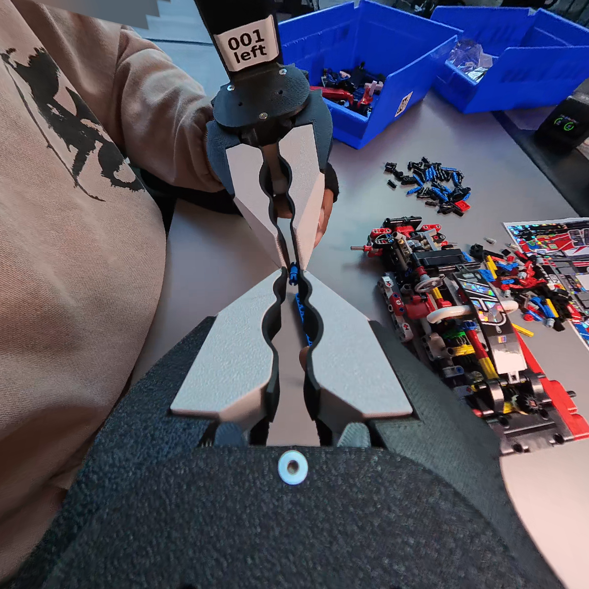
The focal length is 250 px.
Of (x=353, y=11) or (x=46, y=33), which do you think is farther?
(x=353, y=11)

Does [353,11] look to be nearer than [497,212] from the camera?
No

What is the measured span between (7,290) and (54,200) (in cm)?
7.8

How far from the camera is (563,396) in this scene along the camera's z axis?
185 mm

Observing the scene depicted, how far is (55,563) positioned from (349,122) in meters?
0.464

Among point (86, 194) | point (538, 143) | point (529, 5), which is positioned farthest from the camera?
point (529, 5)

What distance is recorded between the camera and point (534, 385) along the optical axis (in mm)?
180

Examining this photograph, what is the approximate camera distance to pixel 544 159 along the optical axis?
1.427ft

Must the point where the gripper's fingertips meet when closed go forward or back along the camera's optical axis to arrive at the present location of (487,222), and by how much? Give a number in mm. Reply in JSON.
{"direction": "forward", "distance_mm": 193}

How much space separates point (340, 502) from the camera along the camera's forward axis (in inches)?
1.76

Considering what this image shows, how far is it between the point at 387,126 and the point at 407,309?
389mm

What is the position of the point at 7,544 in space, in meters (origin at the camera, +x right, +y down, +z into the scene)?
(-0.187, 0.163, 0.161)

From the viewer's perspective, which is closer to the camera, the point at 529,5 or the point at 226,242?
the point at 226,242

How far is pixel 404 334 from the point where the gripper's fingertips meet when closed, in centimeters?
14.7

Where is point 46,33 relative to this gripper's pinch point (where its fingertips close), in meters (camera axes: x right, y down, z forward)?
(-0.226, -0.223, 0.072)

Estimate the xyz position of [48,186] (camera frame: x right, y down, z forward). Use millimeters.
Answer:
(-179, -79, 180)

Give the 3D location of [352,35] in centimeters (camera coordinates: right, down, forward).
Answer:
(11.8, -52.9, 50.5)

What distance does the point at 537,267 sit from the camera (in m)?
0.300

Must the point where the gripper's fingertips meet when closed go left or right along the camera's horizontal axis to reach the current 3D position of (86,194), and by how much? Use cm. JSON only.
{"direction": "left", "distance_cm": 17.5}

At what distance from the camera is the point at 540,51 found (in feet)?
1.379

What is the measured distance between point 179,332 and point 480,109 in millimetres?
686

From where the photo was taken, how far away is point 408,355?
80mm

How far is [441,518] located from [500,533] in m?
0.012

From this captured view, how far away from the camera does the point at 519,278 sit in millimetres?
294

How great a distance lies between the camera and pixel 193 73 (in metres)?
1.872

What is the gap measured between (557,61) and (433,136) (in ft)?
0.855

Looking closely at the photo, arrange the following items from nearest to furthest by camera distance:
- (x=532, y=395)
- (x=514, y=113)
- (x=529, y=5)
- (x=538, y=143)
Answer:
(x=532, y=395) < (x=538, y=143) < (x=514, y=113) < (x=529, y=5)
